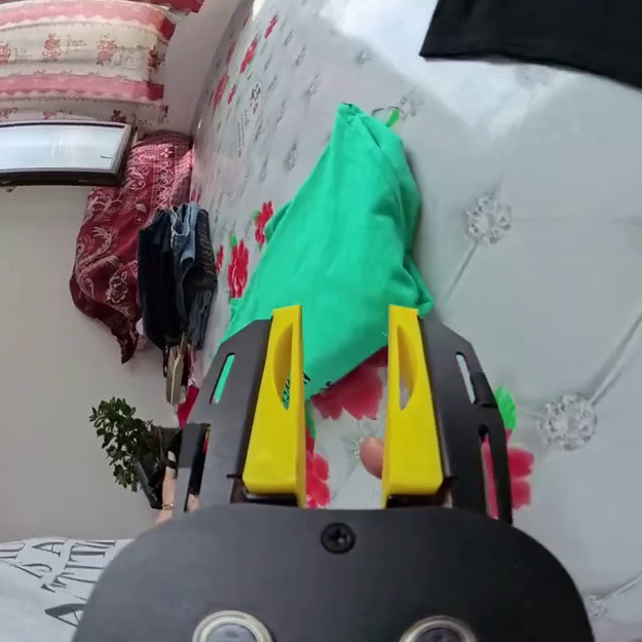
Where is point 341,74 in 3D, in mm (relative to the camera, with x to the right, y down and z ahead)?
(28, -368, 340)

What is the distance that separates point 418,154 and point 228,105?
1126mm

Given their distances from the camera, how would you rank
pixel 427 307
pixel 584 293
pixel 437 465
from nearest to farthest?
pixel 437 465 < pixel 584 293 < pixel 427 307

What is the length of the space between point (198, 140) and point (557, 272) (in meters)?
1.96

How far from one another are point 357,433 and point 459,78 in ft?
1.23

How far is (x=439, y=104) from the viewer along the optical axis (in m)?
0.21

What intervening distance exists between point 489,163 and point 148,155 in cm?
217.9

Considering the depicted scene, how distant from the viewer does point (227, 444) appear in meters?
0.07

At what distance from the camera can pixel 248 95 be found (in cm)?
74.7

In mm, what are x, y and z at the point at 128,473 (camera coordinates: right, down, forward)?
(-888, 697, 1059)

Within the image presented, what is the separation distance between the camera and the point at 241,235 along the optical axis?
683 millimetres

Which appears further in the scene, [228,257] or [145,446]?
[145,446]

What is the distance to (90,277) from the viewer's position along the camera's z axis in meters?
1.35

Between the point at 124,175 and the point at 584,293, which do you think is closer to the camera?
the point at 584,293

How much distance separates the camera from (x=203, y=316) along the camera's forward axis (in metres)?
0.98

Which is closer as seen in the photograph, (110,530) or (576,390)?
(576,390)

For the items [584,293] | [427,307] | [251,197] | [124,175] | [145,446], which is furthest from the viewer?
[124,175]

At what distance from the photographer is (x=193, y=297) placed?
0.93m

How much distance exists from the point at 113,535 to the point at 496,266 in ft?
7.13

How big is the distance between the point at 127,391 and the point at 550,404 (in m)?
2.08

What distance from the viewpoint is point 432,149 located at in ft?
0.73

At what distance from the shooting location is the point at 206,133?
4.288 ft

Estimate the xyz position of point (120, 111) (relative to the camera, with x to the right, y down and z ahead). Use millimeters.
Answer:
(-1351, -1384, 1356)
